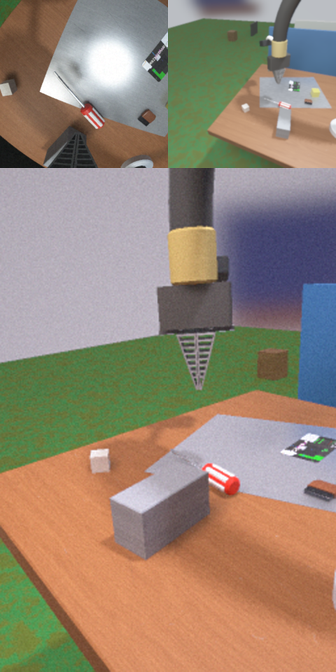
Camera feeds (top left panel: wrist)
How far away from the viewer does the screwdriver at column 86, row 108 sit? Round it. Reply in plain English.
From the lens, the screwdriver at column 86, row 108 is about 0.24 meters away.

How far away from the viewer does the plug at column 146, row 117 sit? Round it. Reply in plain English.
From the lens, the plug at column 146, row 117 is about 0.26 meters away.

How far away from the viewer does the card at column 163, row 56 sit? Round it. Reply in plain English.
From the lens, the card at column 163, row 56 is about 0.22 meters away.

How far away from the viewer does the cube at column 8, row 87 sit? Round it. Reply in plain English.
From the lens, the cube at column 8, row 87 is about 0.23 meters away.

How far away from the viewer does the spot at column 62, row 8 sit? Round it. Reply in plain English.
From the lens, the spot at column 62, row 8 is about 0.20 meters away.

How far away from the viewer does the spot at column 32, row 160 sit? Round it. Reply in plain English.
From the lens, the spot at column 32, row 160 is about 0.61 meters away.

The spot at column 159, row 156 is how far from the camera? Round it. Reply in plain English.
Along the camera's viewing axis, the spot at column 159, row 156 is 0.32 meters out.

